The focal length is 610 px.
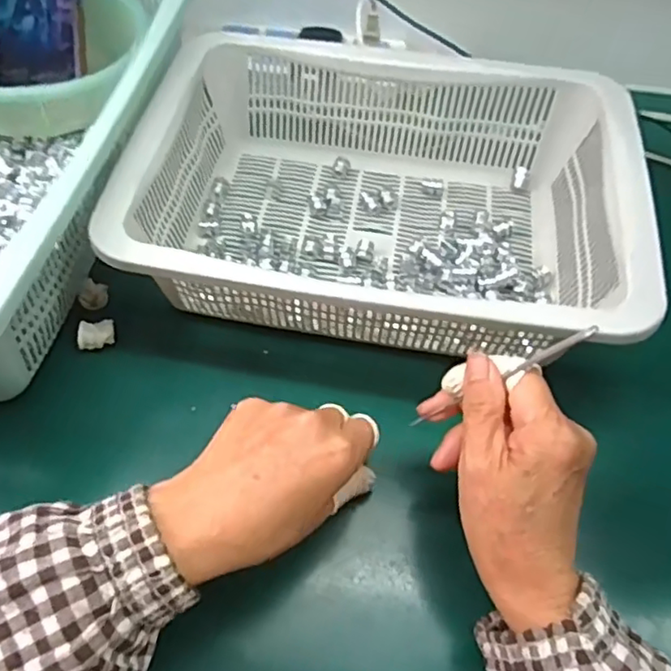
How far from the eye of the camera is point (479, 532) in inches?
11.10

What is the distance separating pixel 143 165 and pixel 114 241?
0.071 m

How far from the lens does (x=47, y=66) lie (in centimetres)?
47.7

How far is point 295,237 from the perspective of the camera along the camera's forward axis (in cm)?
46.7

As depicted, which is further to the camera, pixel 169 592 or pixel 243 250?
pixel 243 250

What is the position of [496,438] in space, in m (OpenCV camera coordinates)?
(0.074, 0.048, 0.288)

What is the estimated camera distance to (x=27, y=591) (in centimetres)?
23.4

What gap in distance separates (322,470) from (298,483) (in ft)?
0.043

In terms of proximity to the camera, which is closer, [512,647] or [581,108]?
[512,647]

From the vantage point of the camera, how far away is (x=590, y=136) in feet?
1.528

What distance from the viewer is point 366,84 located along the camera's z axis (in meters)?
0.546

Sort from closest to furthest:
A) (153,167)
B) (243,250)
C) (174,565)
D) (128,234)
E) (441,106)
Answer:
(174,565) < (128,234) < (153,167) < (243,250) < (441,106)

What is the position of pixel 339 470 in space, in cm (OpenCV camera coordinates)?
(0.1, 6.5, 29.1)

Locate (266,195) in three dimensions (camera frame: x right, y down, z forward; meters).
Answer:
(-0.057, -0.113, 0.496)

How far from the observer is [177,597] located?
0.254 metres

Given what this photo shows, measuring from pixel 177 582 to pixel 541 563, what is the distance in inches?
6.28

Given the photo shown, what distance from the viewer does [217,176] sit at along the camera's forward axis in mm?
497

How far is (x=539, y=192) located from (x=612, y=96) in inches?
3.46

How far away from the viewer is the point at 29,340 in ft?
1.177

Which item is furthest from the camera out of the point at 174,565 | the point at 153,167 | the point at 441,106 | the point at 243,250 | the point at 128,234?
the point at 441,106

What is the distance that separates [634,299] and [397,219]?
20.2cm

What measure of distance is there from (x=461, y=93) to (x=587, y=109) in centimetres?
11.5

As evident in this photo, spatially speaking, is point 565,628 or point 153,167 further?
point 153,167
